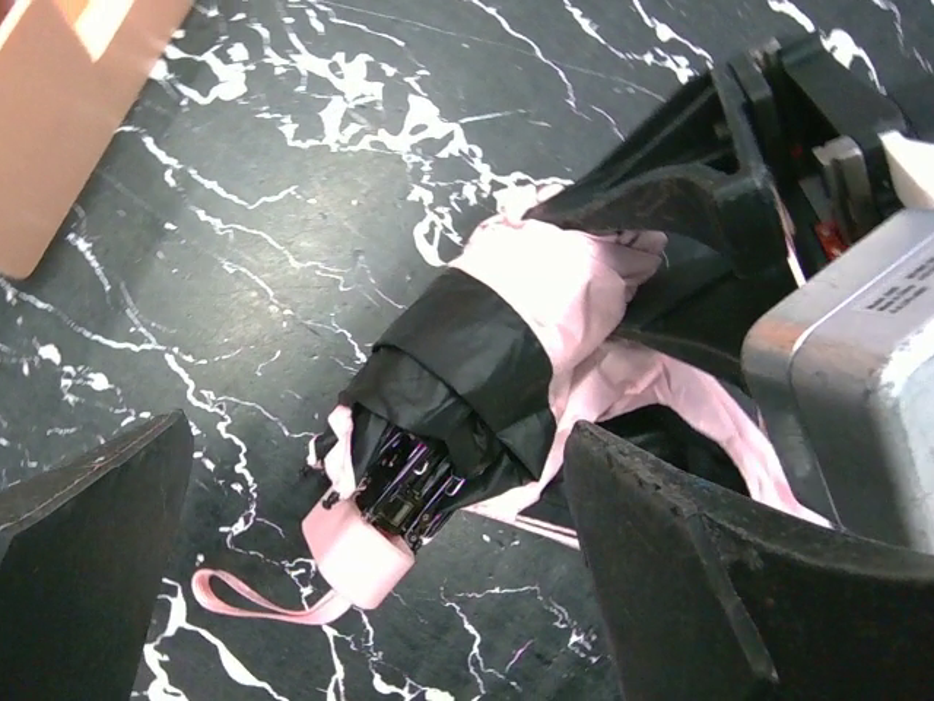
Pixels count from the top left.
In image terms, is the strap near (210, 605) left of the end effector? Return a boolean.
True
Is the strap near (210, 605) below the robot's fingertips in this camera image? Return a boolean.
True
